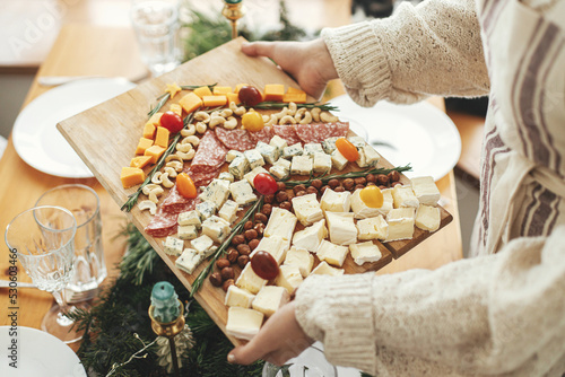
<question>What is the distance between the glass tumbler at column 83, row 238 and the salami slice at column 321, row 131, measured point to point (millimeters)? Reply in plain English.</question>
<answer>Just about 307 mm.</answer>
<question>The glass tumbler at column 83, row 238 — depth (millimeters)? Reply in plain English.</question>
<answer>About 916 mm.</answer>
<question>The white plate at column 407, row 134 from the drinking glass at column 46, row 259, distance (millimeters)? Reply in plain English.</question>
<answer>About 540 mm.</answer>
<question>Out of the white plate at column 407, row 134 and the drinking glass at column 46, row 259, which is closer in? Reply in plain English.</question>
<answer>The nearer one is the drinking glass.</answer>
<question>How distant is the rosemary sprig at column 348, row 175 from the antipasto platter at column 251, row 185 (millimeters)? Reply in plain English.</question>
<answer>They're about 113 mm apart.</answer>
